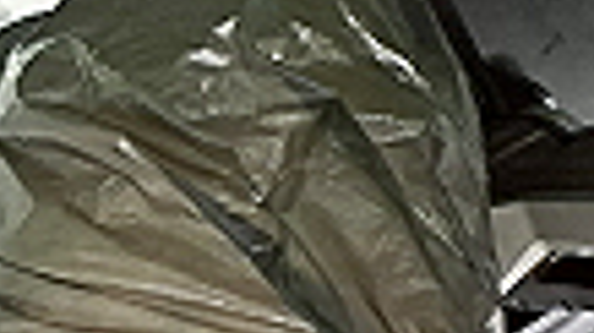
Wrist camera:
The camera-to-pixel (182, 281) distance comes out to 13.9 cm.
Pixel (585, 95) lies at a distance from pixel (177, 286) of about 50.7 cm.
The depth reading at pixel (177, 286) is 13.9 cm.
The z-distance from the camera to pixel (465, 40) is 49.0 cm.
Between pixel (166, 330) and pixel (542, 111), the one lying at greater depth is pixel (542, 111).
